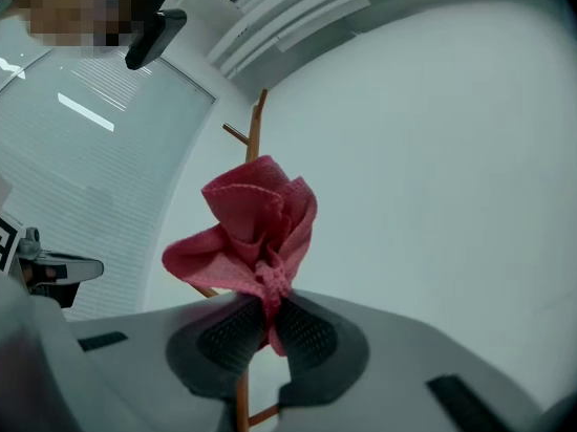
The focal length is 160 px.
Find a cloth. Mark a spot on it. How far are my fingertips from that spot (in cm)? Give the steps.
Where the fingertips would meet: at (261, 285), depth ~ 10.7 cm
Cloth: at (253, 253), depth ~ 10.3 cm
Ahead = object depth - fingertip depth = 10.3 - 10.7 = -0.4 cm
Right of the fingertips ~ -0.5 cm
Down from the fingertips ~ -2.5 cm
Straight-line distance = sqrt(ahead**2 + right**2 + down**2) = sqrt((-0.4)**2 + (-0.5)**2 + (-2.5)**2) = 2.6 cm
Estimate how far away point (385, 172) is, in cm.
35.3
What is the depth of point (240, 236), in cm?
10.5
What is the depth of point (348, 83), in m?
0.552
